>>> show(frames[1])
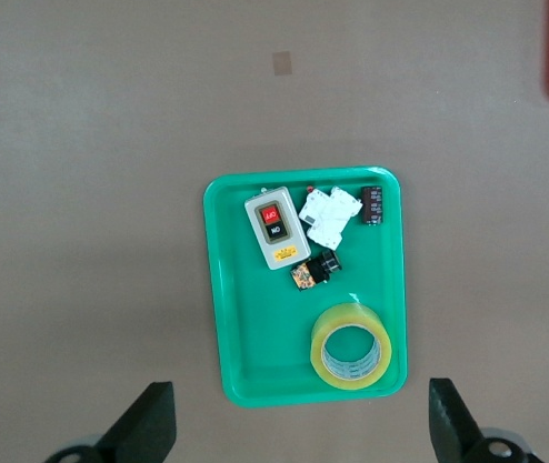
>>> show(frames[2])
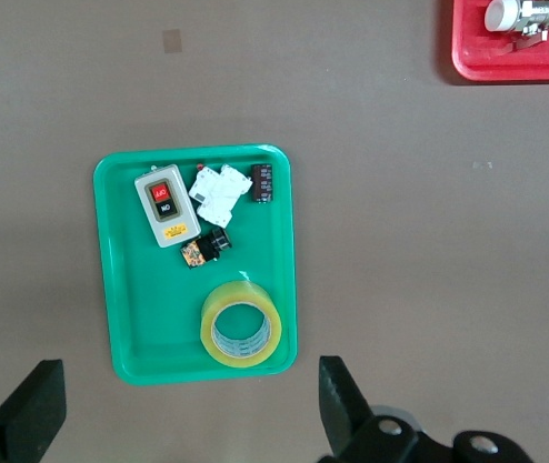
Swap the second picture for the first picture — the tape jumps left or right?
right

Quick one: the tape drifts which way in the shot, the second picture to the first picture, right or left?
right

